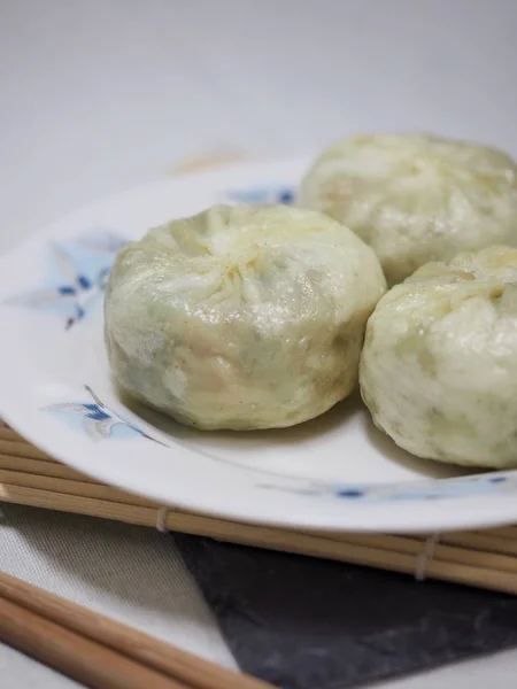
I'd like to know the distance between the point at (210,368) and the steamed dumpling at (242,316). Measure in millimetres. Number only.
14

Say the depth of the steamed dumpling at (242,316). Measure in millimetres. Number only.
290

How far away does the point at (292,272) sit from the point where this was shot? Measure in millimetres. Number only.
297

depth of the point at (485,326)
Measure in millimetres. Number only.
275

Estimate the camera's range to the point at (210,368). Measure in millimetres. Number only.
288

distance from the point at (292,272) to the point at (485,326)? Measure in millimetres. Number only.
48

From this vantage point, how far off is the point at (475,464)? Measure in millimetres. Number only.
278

